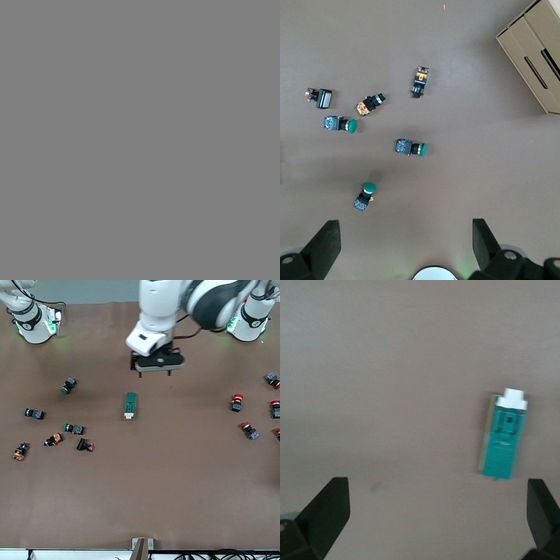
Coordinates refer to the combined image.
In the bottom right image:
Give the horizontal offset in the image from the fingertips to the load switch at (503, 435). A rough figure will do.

right by 8 centimetres

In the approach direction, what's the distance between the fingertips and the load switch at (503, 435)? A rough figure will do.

28 centimetres

